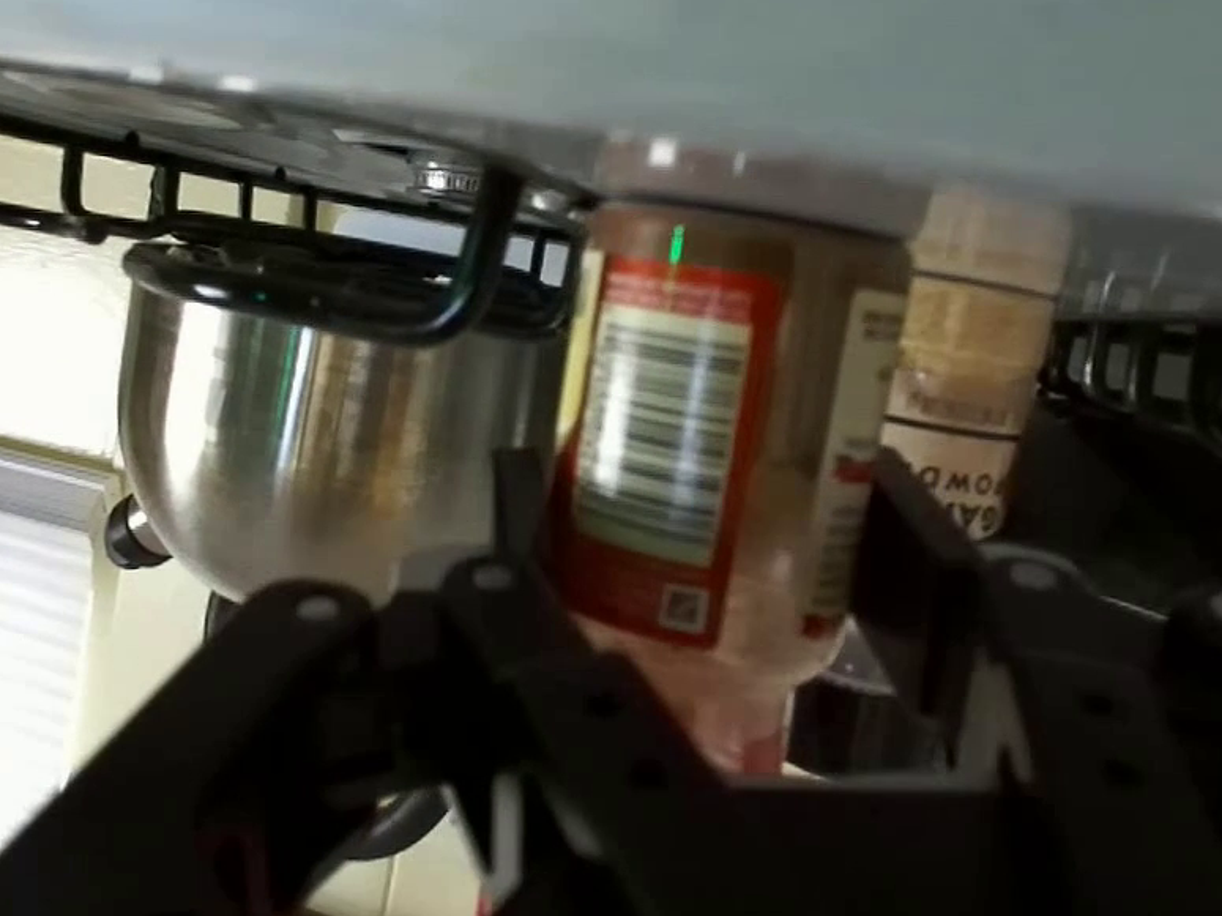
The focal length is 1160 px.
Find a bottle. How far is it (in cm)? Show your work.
Position in the image: (737, 344)
Edges: (557, 463), (862, 512)
Apparent size = √((862 − 557)² + (512 − 463)²) = 309 px
Actual size ≈ 3.9 cm
Distance = focal length × actual size ÷ apparent size = 1160 × 3.9 ÷ 309 = 14.6 cm
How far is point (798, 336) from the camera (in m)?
0.140
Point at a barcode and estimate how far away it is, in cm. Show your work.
Position in the image: (666, 379)
Edges: (637, 550), (677, 316)
Apparent size = √((677 − 637)² + (550 − 316)²) = 237 px
Actual size ≈ 3.0 cm
Distance = focal length × actual size ÷ apparent size = 1160 × 3.0 ÷ 237 = 14.7 cm
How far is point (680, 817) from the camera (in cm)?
8.1
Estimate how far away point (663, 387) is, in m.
0.145
